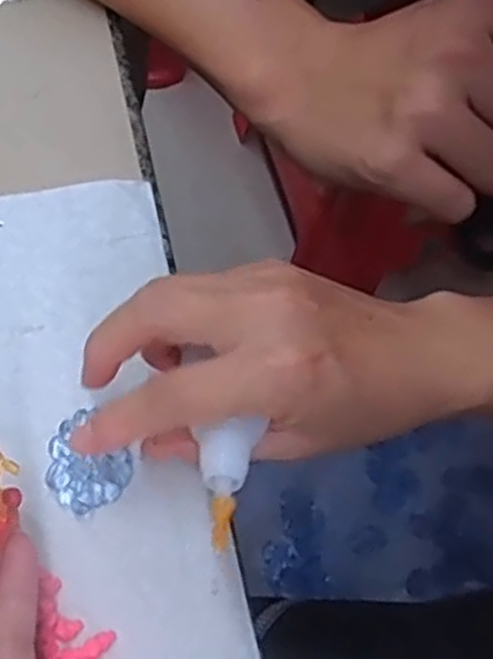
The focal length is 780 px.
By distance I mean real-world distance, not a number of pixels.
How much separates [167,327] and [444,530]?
2.538ft

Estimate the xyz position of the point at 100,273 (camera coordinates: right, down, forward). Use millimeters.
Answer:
(-61, -24, 319)

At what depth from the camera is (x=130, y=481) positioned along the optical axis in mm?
286

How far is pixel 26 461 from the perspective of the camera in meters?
0.288

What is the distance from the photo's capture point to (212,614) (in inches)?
10.74

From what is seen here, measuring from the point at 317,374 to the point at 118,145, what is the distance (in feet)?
0.528

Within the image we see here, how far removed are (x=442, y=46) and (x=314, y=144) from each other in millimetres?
62

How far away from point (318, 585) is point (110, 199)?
69.2 centimetres

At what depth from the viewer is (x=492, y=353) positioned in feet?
0.980

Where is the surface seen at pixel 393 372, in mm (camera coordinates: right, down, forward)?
(47, 14, 272)

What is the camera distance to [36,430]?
293 millimetres

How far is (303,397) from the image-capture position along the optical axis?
25.2 cm

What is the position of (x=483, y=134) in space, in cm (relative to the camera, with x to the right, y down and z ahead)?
(8.7, -7.4, 30.9)

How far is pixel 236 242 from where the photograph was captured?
3.749 ft

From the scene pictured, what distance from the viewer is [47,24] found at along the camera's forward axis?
0.365 m

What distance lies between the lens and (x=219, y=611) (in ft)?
0.897
